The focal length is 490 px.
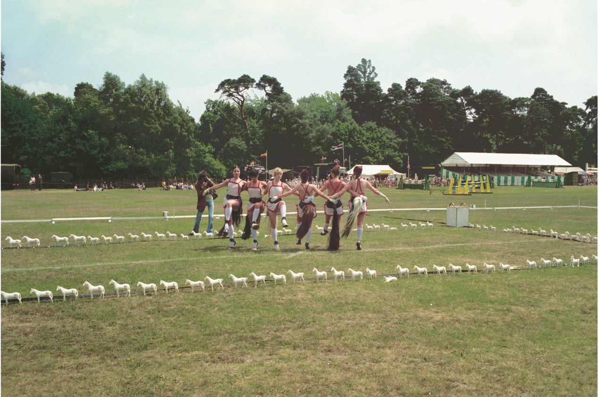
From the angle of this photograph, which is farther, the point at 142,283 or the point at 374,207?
the point at 374,207

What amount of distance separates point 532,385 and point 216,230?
15416 millimetres

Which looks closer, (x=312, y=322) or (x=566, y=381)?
(x=566, y=381)

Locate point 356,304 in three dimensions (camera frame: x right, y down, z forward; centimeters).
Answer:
(103, 192, 877)

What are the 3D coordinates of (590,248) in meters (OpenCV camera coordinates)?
(9.01, 1.53, 15.05)

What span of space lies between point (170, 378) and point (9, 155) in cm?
7811

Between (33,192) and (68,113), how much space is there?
22039mm

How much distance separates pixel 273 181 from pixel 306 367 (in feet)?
30.3

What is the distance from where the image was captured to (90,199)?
42.9 metres

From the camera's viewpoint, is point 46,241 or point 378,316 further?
point 46,241

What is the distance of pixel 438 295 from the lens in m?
9.32

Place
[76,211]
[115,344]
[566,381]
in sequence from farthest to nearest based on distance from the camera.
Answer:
[76,211] > [115,344] > [566,381]

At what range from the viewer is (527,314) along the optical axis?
27.0ft

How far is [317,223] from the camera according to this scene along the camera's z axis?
21406 mm

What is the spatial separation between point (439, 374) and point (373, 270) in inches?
198

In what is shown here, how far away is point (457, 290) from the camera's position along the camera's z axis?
9.77m

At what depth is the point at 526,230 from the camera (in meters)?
19.2

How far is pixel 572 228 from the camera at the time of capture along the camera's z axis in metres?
20.2

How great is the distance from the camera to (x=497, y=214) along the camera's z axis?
26672mm

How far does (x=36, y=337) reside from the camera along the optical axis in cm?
707

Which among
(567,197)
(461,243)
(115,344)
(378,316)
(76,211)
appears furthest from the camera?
(567,197)

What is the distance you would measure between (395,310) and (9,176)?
6892cm

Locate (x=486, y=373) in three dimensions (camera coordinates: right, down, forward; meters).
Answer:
(2.29, 2.13, 5.92)
